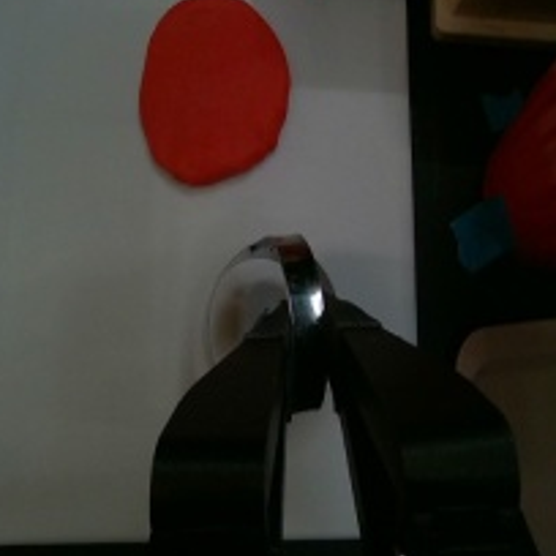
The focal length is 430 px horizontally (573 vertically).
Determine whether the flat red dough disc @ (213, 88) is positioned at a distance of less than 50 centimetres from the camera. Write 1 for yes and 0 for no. 1
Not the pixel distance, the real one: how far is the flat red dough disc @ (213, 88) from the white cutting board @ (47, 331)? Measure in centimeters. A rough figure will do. About 13 centimetres, straight-line.
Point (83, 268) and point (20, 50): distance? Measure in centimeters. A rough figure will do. Just about 10 centimetres.
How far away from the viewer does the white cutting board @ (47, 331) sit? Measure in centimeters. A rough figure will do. About 22 centimetres from the camera.
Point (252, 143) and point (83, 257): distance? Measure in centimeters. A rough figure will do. It comes to 10 centimetres.
